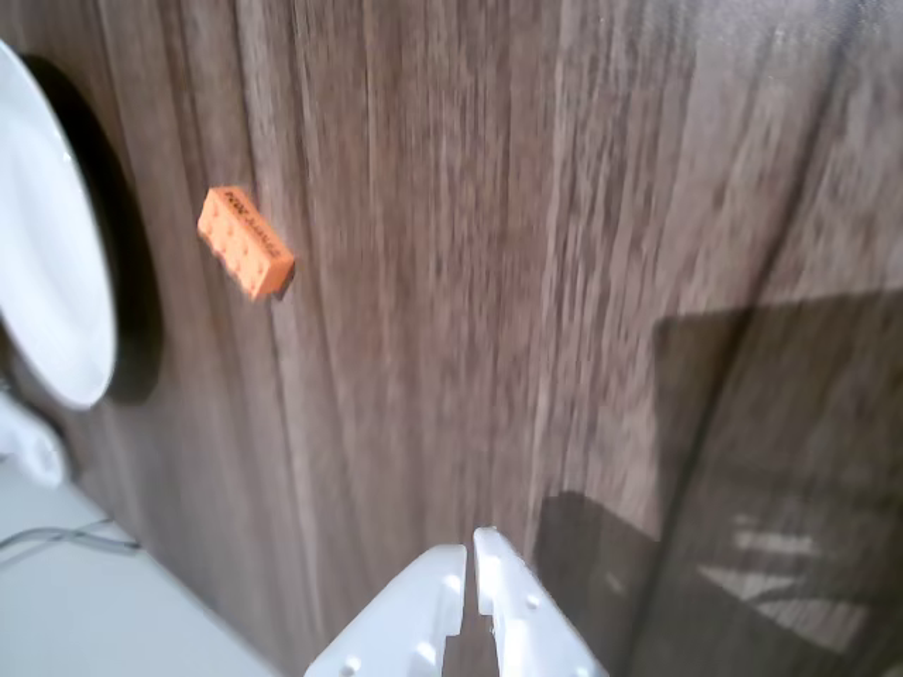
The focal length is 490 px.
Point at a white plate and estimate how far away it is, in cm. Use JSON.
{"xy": [54, 275], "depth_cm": 29.5}
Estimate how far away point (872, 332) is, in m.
0.09
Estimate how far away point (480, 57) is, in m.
0.11
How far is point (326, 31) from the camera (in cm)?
13.4
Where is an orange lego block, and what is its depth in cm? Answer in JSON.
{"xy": [240, 236], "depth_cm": 16.9}
